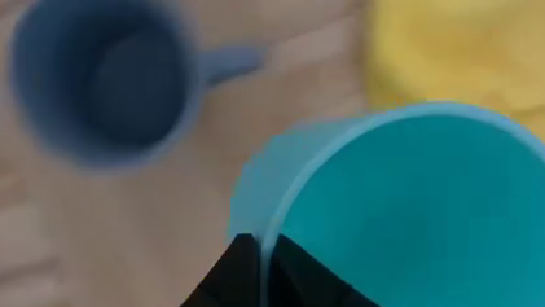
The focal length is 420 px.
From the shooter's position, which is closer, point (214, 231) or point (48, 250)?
point (214, 231)

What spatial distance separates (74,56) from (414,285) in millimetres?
207

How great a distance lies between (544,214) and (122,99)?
233mm

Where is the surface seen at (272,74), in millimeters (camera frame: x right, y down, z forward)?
(-1, -52, 285)

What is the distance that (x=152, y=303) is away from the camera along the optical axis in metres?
0.295

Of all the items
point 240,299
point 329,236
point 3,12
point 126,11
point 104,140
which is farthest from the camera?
point 3,12

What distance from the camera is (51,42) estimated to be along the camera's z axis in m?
0.200

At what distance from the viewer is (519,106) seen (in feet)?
1.075

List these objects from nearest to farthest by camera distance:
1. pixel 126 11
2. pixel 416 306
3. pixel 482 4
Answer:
pixel 416 306, pixel 126 11, pixel 482 4

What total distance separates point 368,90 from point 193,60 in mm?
186

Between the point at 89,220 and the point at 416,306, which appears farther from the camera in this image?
the point at 89,220

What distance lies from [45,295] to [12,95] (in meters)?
0.219

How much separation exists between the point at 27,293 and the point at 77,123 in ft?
0.632

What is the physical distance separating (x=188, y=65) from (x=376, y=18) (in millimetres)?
172

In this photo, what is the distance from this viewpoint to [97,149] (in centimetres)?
21.0

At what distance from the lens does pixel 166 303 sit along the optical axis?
0.297m

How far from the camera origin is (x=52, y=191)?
0.277m

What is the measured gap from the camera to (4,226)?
31.7cm

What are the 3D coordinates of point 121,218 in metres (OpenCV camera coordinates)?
(-0.107, 0.046, 0.284)

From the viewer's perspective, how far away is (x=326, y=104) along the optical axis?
1.110 feet

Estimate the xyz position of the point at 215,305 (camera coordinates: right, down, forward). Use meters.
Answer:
(-0.009, 0.024, 0.066)

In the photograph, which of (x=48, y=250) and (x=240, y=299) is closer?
(x=240, y=299)

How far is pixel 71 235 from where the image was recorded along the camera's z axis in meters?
0.282
